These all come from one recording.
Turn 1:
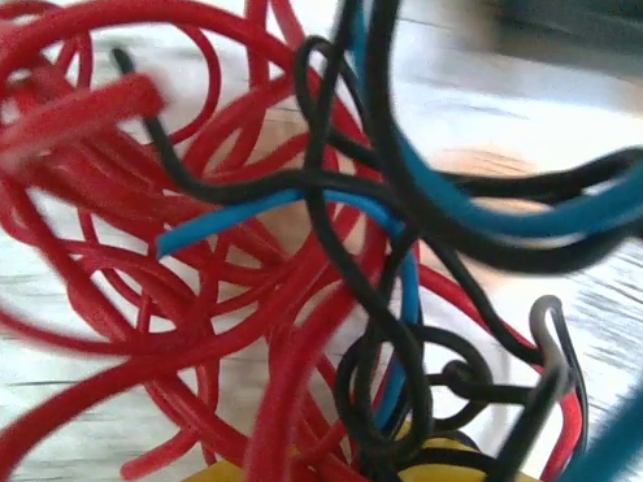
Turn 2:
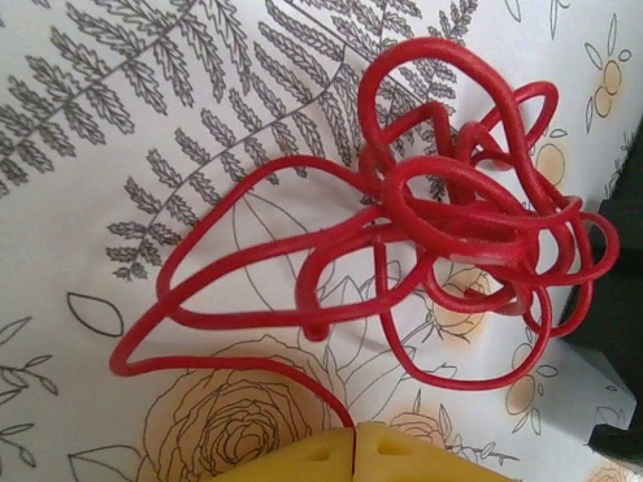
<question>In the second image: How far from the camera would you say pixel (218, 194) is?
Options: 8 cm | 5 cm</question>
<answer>8 cm</answer>
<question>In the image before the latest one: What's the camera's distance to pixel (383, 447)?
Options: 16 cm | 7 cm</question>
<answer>7 cm</answer>
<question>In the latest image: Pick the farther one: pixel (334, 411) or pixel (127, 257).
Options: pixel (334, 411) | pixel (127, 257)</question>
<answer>pixel (334, 411)</answer>
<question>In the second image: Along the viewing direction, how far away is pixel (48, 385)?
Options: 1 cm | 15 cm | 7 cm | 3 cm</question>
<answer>7 cm</answer>
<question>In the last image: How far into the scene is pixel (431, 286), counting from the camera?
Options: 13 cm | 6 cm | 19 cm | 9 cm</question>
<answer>9 cm</answer>
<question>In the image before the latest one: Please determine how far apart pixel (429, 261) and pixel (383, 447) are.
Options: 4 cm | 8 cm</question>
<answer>4 cm</answer>
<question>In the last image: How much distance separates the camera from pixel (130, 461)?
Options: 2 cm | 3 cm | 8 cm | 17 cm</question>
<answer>8 cm</answer>
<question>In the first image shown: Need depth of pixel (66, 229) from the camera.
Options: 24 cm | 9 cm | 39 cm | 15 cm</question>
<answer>9 cm</answer>
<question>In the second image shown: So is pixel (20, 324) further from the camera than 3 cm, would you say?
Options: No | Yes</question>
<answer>Yes</answer>
